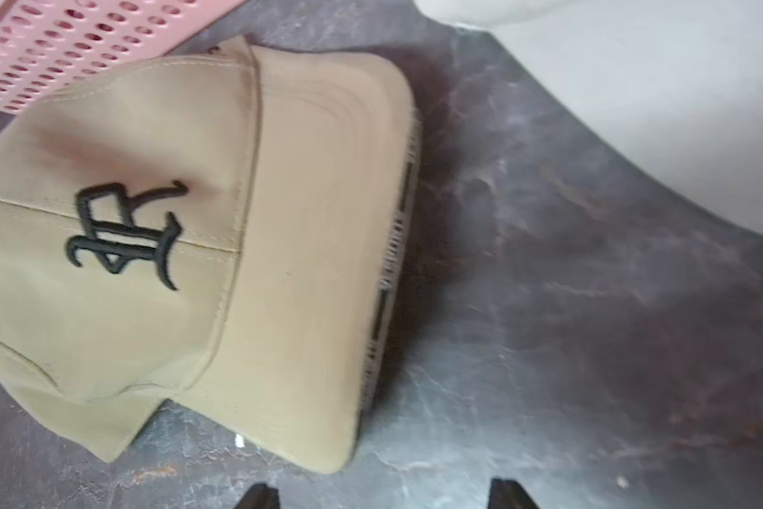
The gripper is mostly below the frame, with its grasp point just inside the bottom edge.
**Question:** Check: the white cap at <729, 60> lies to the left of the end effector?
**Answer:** No

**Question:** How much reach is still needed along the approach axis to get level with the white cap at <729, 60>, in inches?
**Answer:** 1.9 inches

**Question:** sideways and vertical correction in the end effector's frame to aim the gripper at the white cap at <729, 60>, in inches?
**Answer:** Right 3.3 inches, up 3.3 inches

